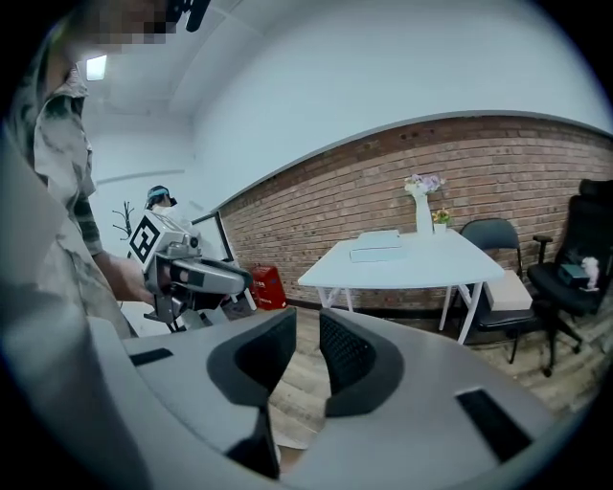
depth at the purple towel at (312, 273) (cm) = Purple towel not visible
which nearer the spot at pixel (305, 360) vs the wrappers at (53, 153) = Not in frame
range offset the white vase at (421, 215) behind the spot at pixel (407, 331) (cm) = 66.0
